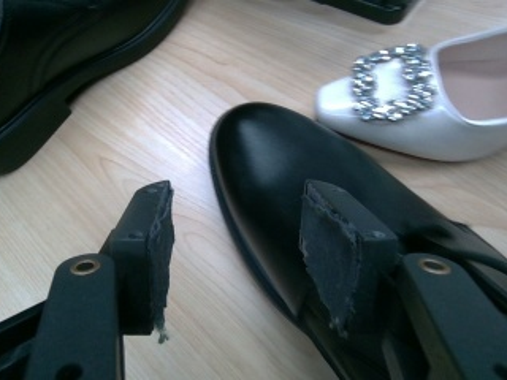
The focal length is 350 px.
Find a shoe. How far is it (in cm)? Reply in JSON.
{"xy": [444, 103], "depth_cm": 18.6}
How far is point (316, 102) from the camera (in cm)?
22.7
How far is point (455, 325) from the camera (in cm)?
5.4
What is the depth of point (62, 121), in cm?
29.6
